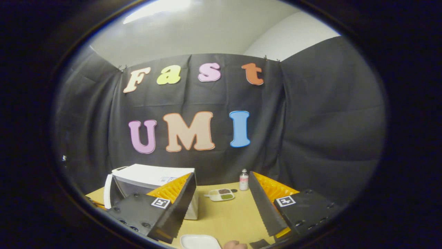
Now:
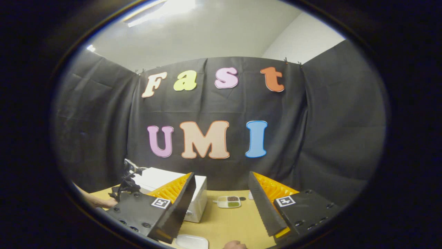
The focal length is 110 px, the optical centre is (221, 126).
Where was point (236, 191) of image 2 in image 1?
[227, 184]
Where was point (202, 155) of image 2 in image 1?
[187, 147]
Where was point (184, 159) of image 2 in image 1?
[169, 153]
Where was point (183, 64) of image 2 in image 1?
[167, 59]
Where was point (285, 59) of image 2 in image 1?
[265, 57]
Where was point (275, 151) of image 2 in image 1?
[259, 140]
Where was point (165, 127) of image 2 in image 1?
[147, 121]
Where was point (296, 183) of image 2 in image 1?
[282, 170]
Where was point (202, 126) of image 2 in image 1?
[186, 117]
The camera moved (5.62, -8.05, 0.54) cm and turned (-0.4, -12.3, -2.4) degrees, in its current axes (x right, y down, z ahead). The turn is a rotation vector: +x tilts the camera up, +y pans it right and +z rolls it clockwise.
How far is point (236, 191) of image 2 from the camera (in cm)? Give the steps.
In image 1: (227, 184)
Lens distortion: too large to triangulate
Estimated depth ≈ 73.9 cm
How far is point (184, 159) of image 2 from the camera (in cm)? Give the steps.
In image 1: (169, 153)
Lens distortion: too large to triangulate
Estimated depth ≈ 78.3 cm
